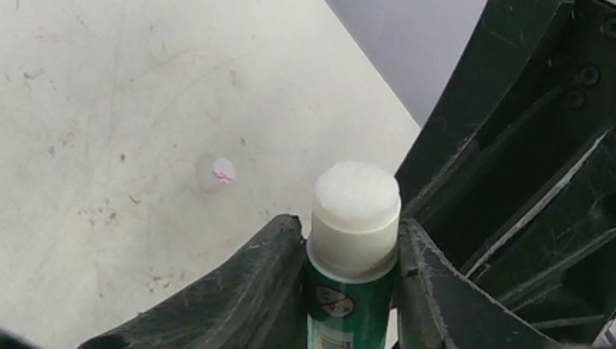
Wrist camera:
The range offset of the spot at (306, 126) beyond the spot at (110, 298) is 7 in.
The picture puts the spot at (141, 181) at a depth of 17 in.
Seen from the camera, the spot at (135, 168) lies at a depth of 17 in.
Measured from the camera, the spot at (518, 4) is 7 in away.
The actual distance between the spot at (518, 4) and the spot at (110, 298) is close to 12 in.
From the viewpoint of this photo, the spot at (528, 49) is 7 in away.
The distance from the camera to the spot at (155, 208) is 17 in.
